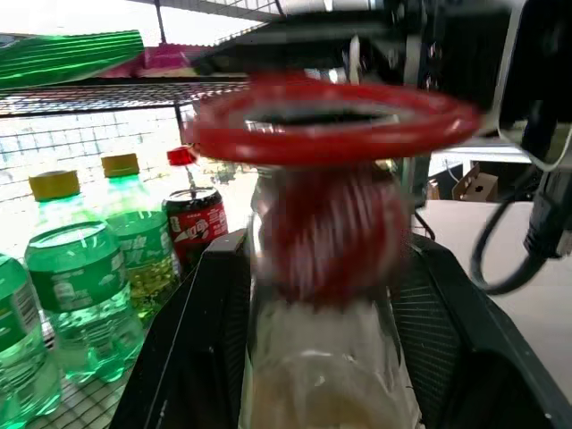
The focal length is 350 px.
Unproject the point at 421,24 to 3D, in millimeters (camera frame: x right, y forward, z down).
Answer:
(44, 114, -62)

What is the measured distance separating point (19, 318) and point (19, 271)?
30mm

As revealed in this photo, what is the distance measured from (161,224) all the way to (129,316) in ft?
0.285

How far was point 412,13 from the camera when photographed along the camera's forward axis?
0.370 ft

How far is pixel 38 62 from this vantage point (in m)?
0.144

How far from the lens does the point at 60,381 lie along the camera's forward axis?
10.04 inches

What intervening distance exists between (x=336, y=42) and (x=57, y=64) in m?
0.119

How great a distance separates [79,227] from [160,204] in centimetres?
9.1

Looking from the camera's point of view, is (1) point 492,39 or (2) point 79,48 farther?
(2) point 79,48

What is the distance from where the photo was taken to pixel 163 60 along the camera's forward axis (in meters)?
0.181

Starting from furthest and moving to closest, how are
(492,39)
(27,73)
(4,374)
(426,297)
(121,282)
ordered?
(121,282) > (4,374) > (27,73) > (492,39) > (426,297)

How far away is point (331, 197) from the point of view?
66 mm

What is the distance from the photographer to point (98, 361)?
26.5 centimetres

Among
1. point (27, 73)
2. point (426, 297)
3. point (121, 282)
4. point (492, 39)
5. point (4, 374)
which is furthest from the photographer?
point (121, 282)

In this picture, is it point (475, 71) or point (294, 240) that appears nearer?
point (294, 240)

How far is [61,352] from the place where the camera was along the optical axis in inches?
10.04

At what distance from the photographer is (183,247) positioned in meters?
0.354

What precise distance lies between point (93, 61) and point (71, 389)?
24.7 centimetres

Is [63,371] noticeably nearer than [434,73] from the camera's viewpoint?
No

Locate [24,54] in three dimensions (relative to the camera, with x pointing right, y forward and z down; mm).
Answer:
(-107, 143, -66)

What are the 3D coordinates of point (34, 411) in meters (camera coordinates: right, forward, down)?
(-0.169, 0.233, 0.133)

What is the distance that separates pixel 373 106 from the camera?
7.2 cm

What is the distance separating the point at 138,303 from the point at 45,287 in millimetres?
95
